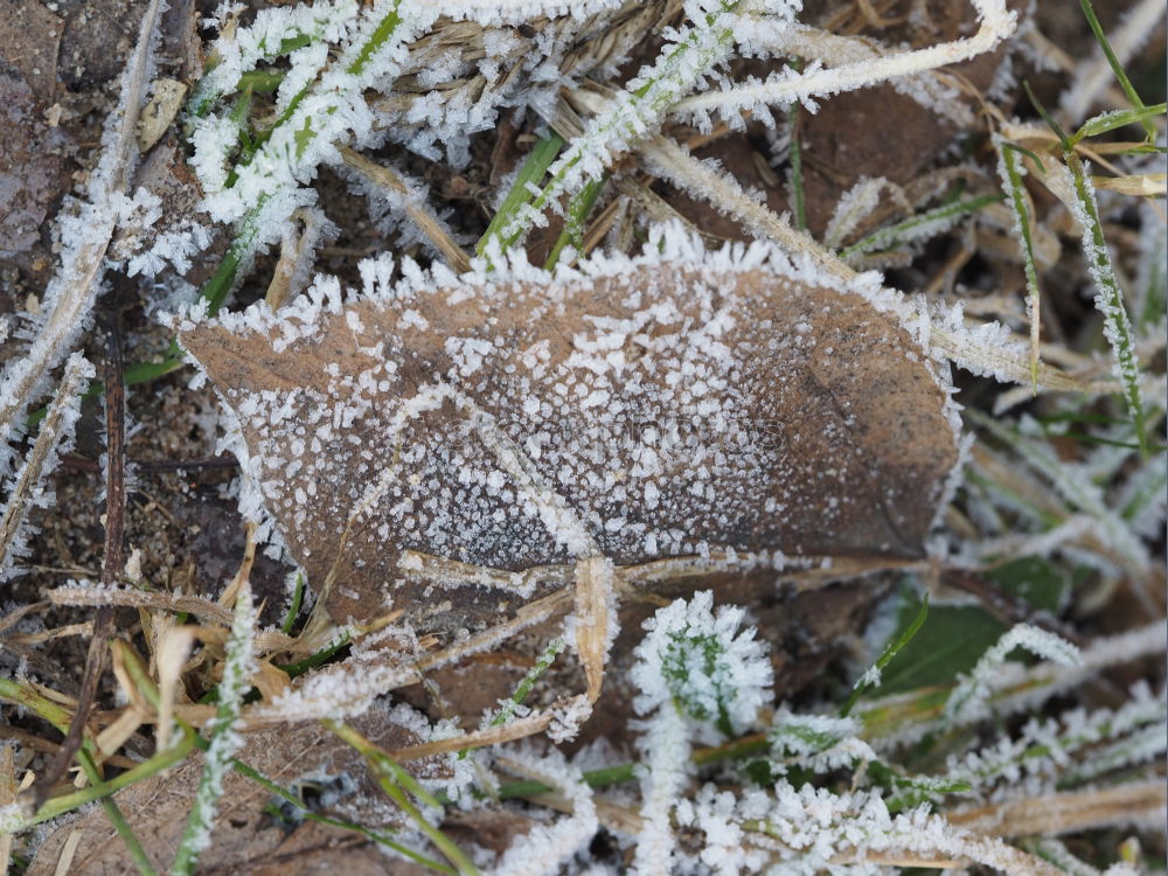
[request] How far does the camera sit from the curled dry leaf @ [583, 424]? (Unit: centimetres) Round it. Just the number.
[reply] 13
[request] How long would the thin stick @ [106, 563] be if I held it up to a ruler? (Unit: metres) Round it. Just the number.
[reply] 0.04
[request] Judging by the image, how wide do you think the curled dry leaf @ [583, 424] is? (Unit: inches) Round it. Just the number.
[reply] 1
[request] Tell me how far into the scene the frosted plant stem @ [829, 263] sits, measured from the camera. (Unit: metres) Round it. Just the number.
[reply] 0.13
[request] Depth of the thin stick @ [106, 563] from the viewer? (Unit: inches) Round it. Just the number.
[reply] 5
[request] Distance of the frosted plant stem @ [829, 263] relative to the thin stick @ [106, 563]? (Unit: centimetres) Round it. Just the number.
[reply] 7
